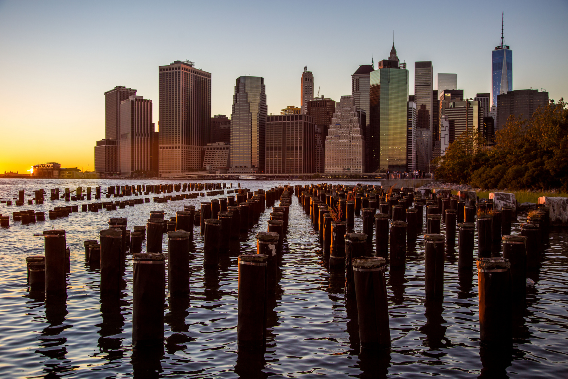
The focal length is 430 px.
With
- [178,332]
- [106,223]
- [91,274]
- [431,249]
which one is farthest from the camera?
[106,223]

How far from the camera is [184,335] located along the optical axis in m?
8.93

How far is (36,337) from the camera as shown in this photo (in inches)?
345

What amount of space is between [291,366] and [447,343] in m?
3.24

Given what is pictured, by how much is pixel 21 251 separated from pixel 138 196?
5226cm

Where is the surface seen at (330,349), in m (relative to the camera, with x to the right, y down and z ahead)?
(0.88, 3.06, 8.30)

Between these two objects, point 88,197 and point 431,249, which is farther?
point 88,197

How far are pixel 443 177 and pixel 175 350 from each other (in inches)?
2719

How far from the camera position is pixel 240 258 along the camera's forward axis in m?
8.20

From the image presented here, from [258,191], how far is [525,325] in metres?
37.3

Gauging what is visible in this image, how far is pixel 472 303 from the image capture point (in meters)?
11.1

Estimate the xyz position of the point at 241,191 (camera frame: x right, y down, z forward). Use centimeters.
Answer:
(-557, 20, 5603)

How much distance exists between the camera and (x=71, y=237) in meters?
22.1

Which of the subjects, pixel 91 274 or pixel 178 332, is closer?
pixel 178 332

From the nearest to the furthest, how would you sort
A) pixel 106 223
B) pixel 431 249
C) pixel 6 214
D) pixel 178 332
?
pixel 178 332 → pixel 431 249 → pixel 106 223 → pixel 6 214

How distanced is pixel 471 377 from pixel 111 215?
32.5 m

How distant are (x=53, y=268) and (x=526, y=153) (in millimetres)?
42594

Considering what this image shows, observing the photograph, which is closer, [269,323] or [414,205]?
[269,323]

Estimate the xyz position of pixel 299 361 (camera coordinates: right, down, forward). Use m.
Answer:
(0.28, 3.11, 7.81)

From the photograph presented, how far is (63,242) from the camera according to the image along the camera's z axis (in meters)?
10.9

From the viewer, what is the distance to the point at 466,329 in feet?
30.3

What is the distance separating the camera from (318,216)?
23.7m

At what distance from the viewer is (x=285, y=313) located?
33.7ft
